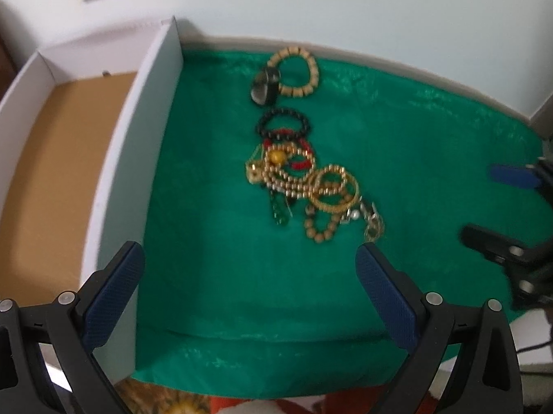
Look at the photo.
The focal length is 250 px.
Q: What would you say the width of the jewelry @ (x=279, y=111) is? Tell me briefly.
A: The jewelry @ (x=279, y=111): about 77 mm.
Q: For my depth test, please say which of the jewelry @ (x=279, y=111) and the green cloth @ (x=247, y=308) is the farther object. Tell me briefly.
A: Farther: the jewelry
